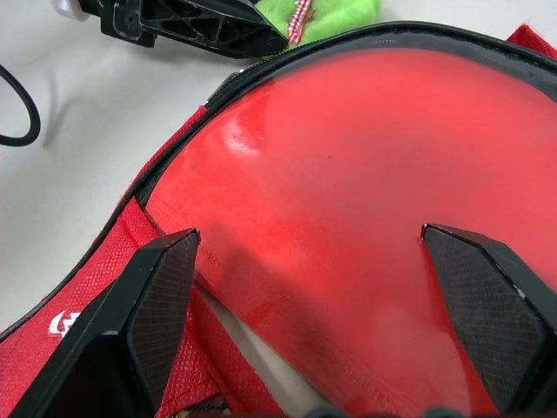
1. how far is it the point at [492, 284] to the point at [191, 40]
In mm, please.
184 mm
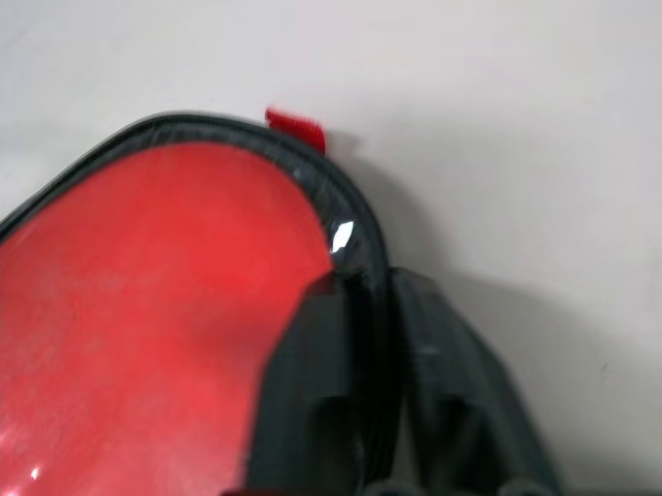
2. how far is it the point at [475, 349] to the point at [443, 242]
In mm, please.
56 mm
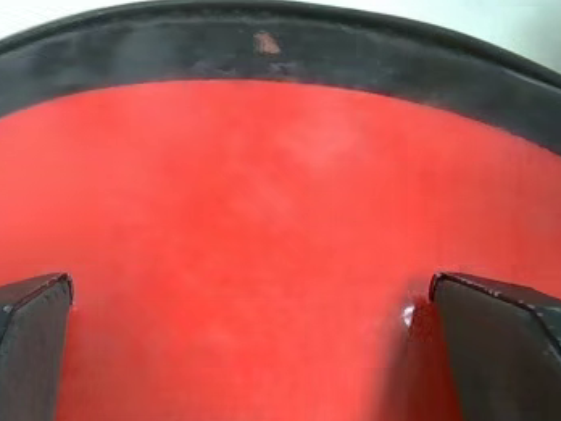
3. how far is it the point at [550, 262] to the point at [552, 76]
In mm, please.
45 mm
